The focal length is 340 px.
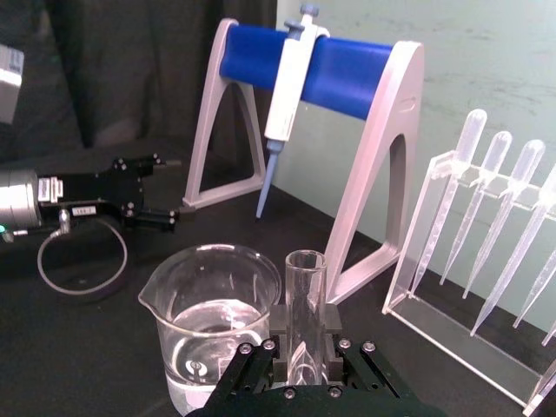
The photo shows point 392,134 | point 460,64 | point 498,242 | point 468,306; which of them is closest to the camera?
point 392,134

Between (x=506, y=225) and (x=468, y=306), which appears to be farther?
(x=506, y=225)

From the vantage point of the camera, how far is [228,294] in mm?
314

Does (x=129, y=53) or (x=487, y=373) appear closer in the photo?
(x=487, y=373)

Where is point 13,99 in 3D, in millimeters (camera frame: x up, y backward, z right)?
(79, -243, -189)

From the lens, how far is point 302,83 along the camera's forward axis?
14.33 inches

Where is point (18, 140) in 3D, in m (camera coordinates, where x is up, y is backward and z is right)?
(0.135, -0.666, -0.509)

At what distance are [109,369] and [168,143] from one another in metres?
0.577

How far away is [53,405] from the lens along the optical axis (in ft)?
0.931

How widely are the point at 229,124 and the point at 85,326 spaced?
71.1 centimetres

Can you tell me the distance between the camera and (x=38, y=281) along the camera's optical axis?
0.397 metres

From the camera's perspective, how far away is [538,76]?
0.546 metres

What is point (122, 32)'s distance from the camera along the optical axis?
2.282 ft

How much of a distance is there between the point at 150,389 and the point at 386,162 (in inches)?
26.97

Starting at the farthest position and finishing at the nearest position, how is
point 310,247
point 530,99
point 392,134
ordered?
point 530,99
point 310,247
point 392,134

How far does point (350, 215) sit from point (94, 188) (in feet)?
0.876

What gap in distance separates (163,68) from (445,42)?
58.9cm

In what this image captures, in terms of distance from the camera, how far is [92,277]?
16.11 inches

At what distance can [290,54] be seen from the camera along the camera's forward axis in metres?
0.348

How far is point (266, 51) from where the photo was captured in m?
0.421

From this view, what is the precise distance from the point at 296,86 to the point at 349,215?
0.479 ft

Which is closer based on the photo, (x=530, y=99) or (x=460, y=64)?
(x=530, y=99)

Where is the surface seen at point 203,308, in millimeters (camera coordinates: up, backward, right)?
(-91, -310, -67)
